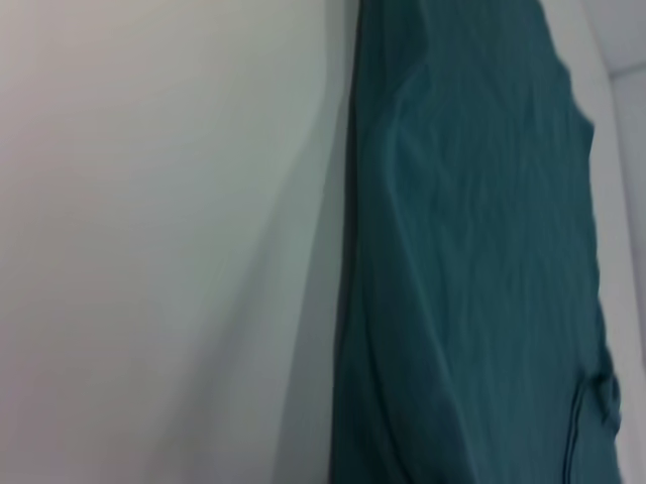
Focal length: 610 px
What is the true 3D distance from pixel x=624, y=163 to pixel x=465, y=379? Around 35.8 inches, point to point.
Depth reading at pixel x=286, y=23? The depth is 10.0 inches.
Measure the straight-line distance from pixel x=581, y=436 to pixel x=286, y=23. About 16.5 inches.
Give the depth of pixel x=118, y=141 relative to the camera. 6.7 inches from the camera.
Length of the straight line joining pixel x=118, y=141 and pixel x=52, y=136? ~0.8 inches
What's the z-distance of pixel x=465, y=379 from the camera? It's 13.0 inches away.
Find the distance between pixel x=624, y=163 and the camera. I'd estimate 42.7 inches.
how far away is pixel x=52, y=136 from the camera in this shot I'd estimate 6.0 inches.
